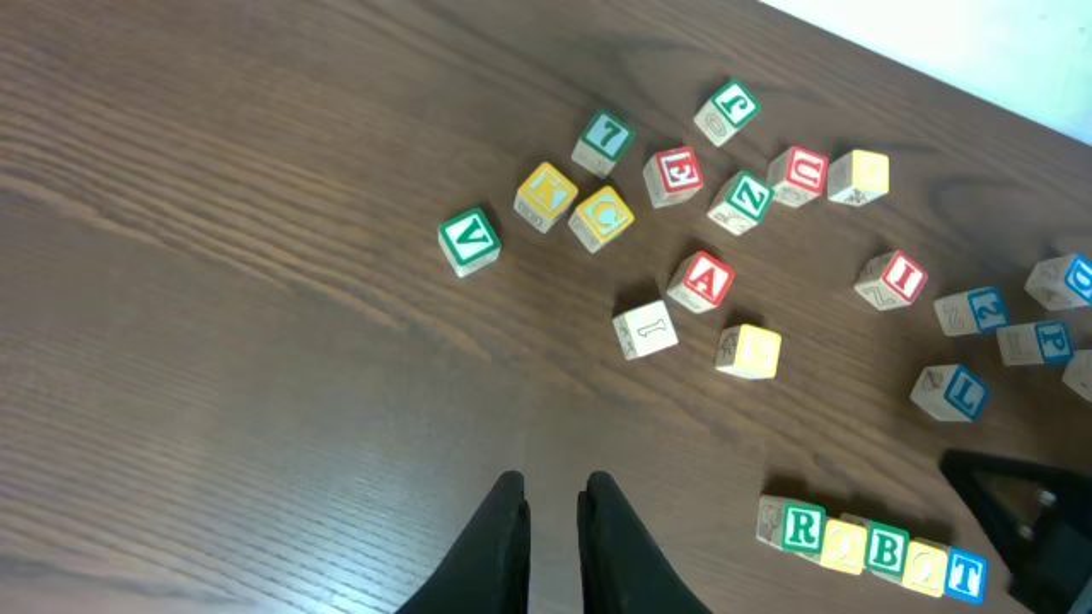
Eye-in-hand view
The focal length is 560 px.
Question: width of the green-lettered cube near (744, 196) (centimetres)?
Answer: Roughly 3.7 centimetres.

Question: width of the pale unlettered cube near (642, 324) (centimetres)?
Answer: Roughly 3.5 centimetres.

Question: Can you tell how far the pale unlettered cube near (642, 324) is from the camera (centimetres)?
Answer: Roughly 35.9 centimetres.

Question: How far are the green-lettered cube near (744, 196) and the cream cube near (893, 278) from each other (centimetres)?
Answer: Roughly 12.5 centimetres.

